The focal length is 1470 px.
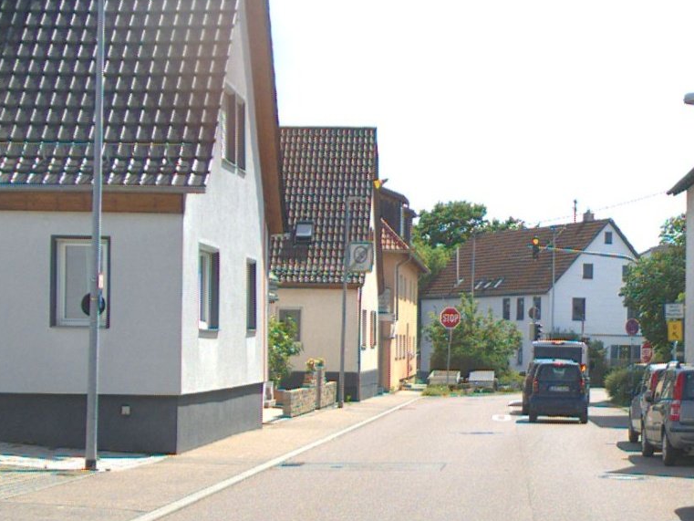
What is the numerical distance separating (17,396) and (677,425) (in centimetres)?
1020

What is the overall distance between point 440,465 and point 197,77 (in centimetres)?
732

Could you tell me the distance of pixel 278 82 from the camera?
29.6 m

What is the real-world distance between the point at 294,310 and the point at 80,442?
28.5m

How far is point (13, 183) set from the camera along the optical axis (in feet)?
76.3

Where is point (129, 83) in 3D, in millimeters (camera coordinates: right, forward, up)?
(-3510, 24638, 2729)

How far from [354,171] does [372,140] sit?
1.55m

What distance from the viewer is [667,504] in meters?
16.2

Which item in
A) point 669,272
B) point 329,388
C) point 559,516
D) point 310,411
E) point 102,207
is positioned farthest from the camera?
point 669,272

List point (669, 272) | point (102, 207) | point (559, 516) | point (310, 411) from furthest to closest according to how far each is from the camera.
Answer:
point (669, 272) → point (310, 411) → point (102, 207) → point (559, 516)

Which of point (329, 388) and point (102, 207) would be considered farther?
point (329, 388)

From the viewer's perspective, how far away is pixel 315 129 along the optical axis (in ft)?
183

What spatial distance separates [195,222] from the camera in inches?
943

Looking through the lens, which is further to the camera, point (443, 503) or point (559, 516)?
point (443, 503)

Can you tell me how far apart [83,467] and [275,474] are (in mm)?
2592

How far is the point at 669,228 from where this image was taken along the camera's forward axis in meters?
54.9

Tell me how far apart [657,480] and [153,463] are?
7500 millimetres

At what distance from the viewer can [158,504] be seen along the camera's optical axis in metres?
15.8

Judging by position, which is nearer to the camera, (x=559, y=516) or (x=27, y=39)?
(x=559, y=516)

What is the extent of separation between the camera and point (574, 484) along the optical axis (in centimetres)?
1866

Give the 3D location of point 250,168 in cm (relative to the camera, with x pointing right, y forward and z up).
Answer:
(-185, 2895, 168)

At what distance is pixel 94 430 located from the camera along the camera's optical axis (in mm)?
19381

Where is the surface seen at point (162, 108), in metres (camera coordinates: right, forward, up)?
(-2.93, 24.23, 2.31)
